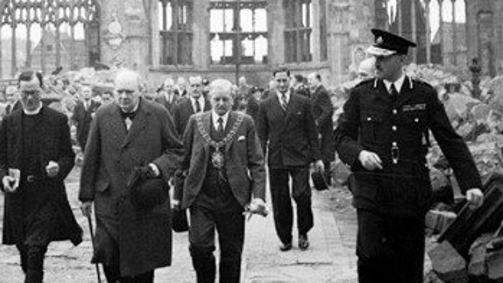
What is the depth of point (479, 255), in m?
6.059
